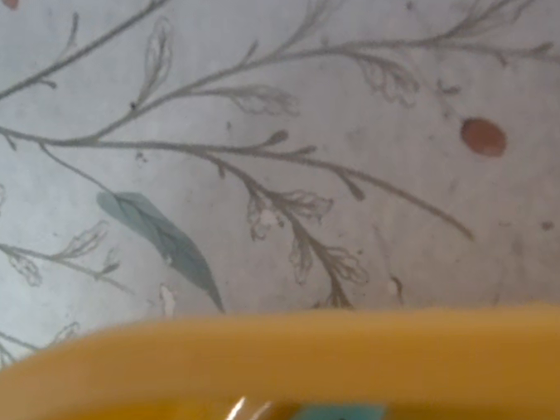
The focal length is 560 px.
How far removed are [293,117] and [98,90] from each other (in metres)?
0.04

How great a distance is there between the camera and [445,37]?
0.10 m

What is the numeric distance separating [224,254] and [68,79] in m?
0.05

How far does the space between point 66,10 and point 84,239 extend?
4.5 centimetres

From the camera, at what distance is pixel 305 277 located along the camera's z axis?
0.358 feet

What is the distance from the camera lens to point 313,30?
0.11 meters

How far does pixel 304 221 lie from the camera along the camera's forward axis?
109 millimetres

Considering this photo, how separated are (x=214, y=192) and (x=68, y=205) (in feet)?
0.11

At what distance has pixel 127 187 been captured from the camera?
119 millimetres

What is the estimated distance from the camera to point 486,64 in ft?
0.33

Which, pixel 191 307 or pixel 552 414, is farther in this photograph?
pixel 191 307

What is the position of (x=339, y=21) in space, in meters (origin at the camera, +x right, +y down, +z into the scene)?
(0.011, -0.032, 0.106)

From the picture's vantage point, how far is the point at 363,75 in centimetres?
10.5

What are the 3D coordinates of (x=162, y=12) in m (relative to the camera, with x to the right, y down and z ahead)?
(-0.023, -0.036, 0.116)

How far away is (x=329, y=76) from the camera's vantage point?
10.7 centimetres

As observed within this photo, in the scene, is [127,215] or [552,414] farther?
[127,215]
